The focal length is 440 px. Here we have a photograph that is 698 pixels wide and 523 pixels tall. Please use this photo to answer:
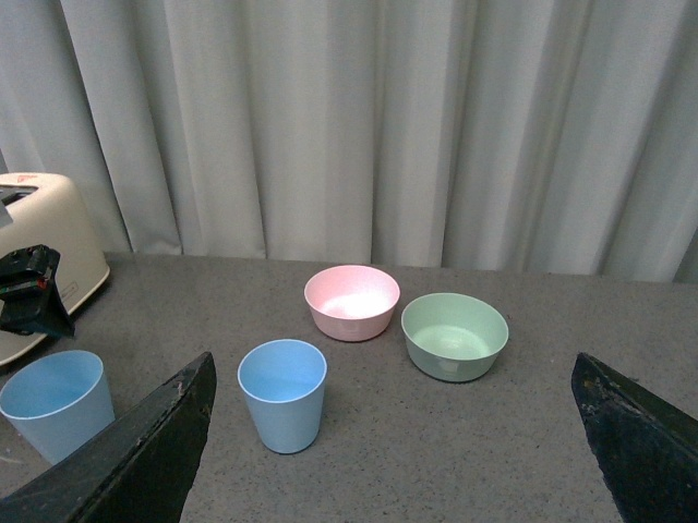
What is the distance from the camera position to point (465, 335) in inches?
20.97

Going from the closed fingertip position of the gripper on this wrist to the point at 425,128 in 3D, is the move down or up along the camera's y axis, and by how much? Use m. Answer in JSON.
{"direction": "up", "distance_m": 0.209}

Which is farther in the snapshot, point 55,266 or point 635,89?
point 635,89

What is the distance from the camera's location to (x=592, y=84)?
0.571m

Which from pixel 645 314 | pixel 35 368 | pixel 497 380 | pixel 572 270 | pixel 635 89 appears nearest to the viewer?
pixel 35 368

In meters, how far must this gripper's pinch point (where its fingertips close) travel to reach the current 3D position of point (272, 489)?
0.323

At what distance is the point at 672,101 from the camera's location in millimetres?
568

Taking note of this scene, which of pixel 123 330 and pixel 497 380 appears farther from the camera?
pixel 123 330

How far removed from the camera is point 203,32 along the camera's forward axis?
0.520 m

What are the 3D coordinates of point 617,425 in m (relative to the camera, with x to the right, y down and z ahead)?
(0.052, 0.031, 0.084)

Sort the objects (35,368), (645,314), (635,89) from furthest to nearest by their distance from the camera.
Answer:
(645,314) > (635,89) > (35,368)

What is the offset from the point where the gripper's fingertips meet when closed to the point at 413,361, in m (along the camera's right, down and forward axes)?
(0.065, 0.085, 0.392)

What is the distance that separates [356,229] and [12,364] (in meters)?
0.468

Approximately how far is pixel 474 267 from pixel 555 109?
0.262 m

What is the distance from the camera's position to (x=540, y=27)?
1.699 feet

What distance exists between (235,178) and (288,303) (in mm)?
199

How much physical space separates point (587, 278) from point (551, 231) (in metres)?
0.090

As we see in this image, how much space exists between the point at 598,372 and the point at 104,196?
73.2 cm

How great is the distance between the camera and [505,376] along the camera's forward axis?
482 millimetres

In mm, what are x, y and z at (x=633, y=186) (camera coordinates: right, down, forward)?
(417, -118, 634)

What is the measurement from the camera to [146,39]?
0.561 metres

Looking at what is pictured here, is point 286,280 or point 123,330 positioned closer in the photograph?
point 123,330

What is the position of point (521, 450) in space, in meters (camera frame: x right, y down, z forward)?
(0.160, 0.171, 0.400)

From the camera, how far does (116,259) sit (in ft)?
2.309

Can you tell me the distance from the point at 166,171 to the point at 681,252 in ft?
2.563

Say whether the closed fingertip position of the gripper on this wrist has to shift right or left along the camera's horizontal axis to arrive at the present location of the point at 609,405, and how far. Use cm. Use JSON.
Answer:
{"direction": "right", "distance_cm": 4.4}

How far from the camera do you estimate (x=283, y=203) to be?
0.664m
